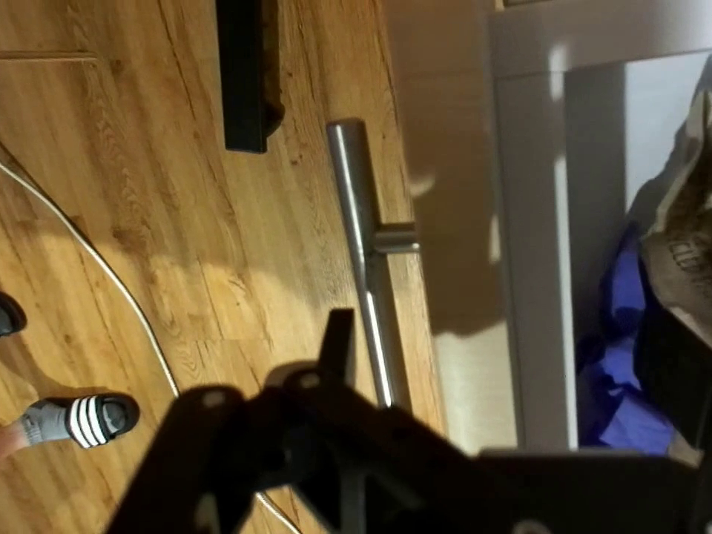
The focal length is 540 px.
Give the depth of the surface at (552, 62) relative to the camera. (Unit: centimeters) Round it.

13 cm

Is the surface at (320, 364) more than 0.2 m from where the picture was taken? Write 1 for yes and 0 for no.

0

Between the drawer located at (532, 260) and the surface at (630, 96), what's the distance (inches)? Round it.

3 in

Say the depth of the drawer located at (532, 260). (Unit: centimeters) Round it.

14 cm

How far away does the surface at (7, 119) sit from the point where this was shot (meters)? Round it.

1.15 m

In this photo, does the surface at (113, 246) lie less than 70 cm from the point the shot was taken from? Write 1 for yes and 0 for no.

0

